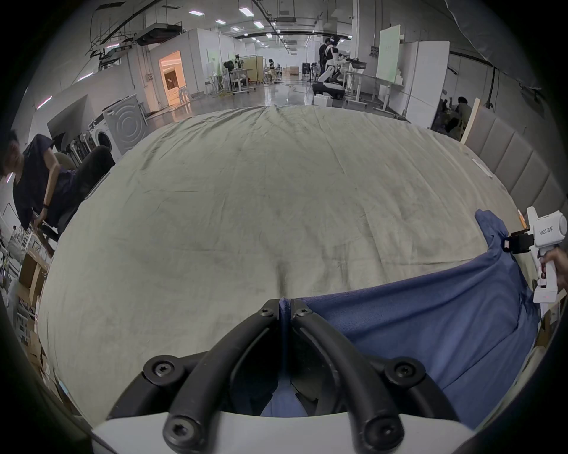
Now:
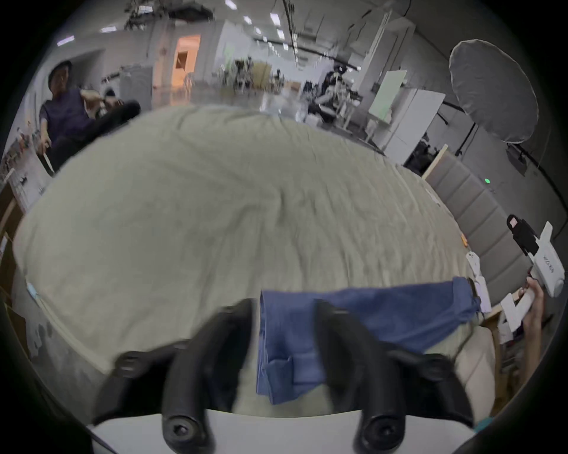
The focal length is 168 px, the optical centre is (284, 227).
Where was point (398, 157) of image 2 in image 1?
[422, 120]
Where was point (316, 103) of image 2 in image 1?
[319, 81]
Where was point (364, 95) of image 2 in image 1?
[366, 61]
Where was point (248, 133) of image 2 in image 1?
[228, 143]
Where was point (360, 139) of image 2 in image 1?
[376, 108]
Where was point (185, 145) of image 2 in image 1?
[146, 194]
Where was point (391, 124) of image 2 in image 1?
[404, 85]
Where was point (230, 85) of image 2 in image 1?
[227, 88]
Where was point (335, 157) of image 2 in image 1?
[360, 144]
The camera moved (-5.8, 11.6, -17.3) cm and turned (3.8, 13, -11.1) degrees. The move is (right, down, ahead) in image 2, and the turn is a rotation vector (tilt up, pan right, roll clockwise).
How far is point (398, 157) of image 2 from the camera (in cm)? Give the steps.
Match in image 1: (422, 120)
Lens distortion: too large to triangulate
Depth: about 250.4 cm
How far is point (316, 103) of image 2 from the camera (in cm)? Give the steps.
Match in image 1: (319, 81)
Lens distortion: too large to triangulate
Depth: about 319.4 cm
